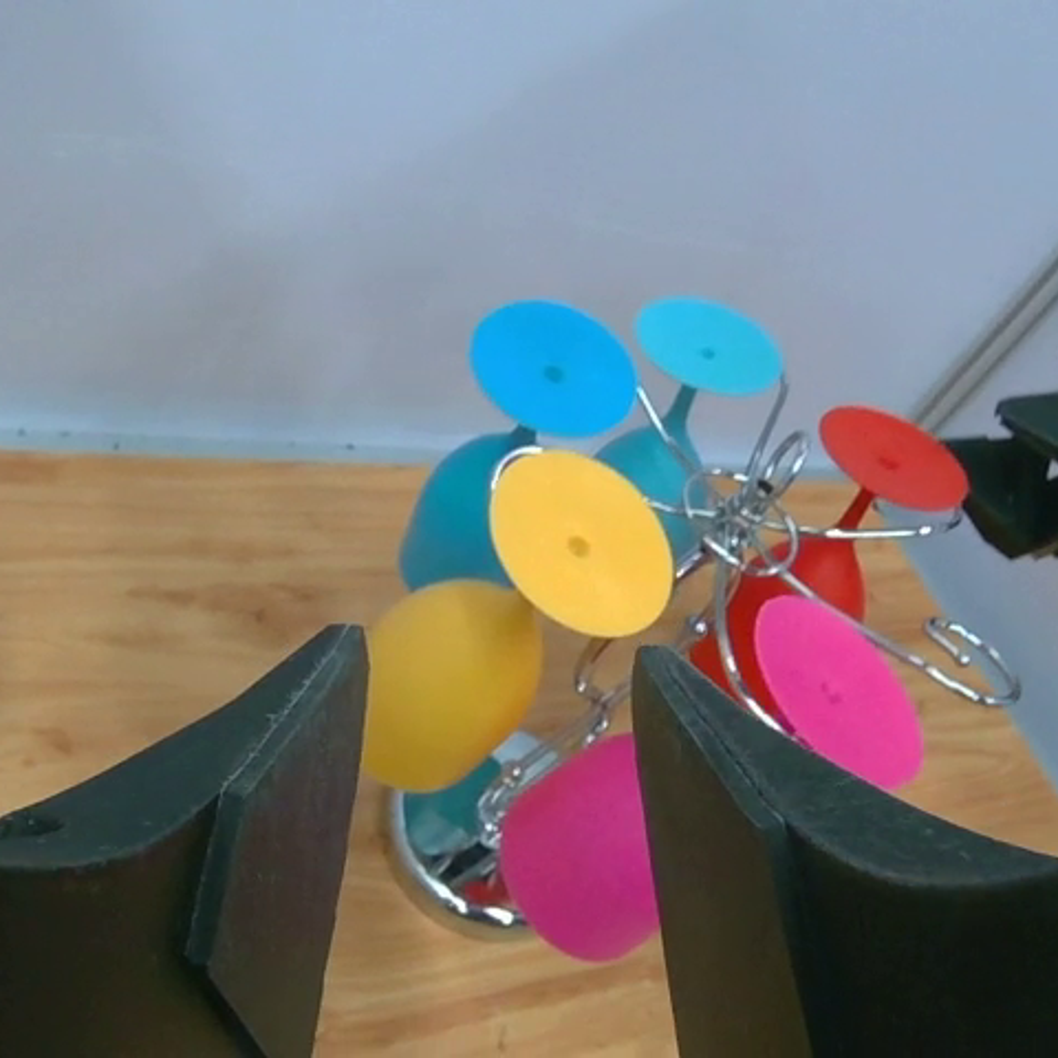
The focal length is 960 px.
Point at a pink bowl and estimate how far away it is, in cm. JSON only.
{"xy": [576, 858], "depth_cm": 38.1}
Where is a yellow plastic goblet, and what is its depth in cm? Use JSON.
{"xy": [452, 644], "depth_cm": 38.6}
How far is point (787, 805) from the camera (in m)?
0.083
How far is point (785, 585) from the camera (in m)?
0.393
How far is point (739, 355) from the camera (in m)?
0.462
